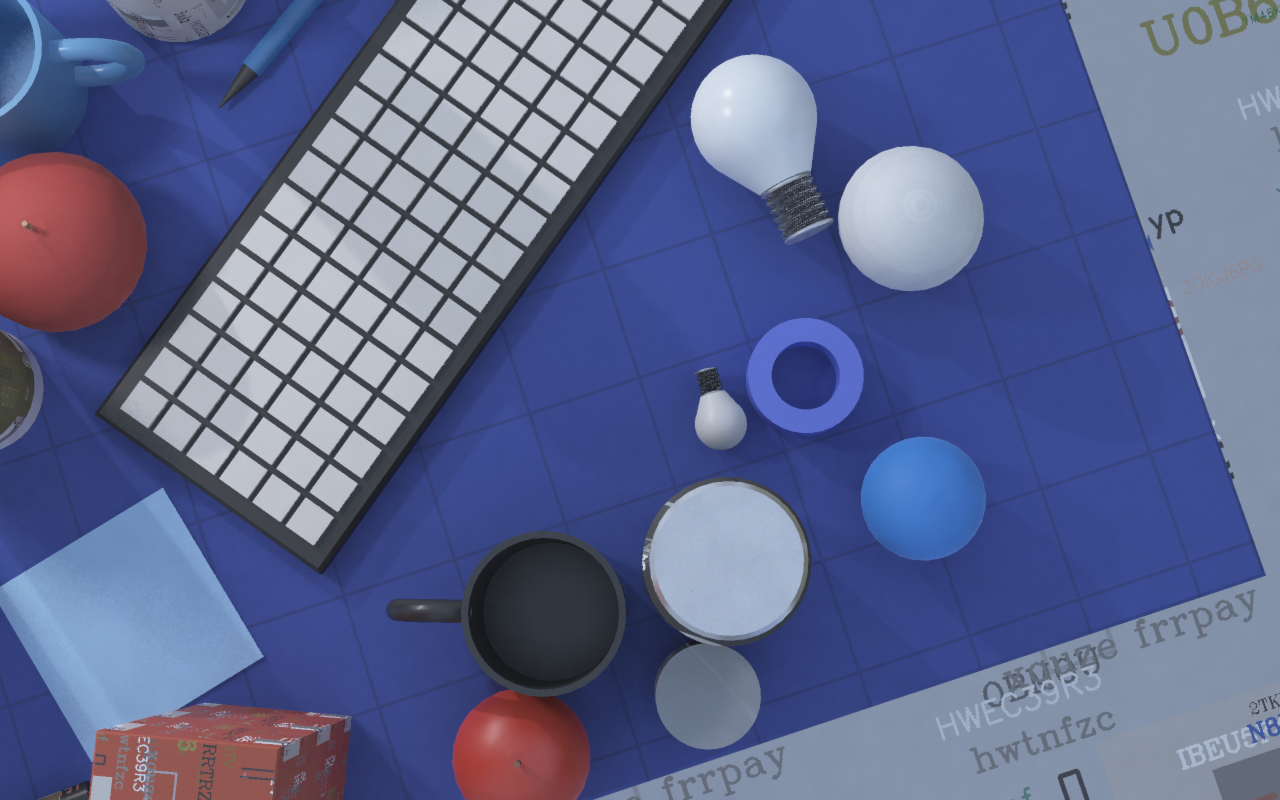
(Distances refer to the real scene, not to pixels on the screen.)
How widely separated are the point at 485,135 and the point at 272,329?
0.135 meters

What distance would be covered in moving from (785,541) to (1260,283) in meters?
0.918

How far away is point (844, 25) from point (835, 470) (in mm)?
215

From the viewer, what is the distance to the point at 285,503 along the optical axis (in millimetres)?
961

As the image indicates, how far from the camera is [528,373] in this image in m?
0.984

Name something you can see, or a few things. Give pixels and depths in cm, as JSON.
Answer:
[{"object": "bulb", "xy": [718, 413], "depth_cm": 95.9}, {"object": "tile", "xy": [128, 621], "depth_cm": 97.0}]

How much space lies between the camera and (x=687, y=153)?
0.994 meters

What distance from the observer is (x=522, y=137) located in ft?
3.206

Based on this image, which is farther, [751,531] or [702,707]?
[702,707]

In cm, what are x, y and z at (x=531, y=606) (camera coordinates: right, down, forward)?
(-5.1, 9.7, 97.0)

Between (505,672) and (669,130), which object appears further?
(669,130)

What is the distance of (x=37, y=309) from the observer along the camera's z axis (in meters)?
0.925

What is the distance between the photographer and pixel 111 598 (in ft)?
3.186

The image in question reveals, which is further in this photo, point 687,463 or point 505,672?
point 687,463

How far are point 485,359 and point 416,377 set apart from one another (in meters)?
0.037

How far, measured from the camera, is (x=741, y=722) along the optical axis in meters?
0.914

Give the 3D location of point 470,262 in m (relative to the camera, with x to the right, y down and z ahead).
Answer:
(-0.080, -0.065, 0.974)

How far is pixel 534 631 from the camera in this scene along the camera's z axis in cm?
96.8
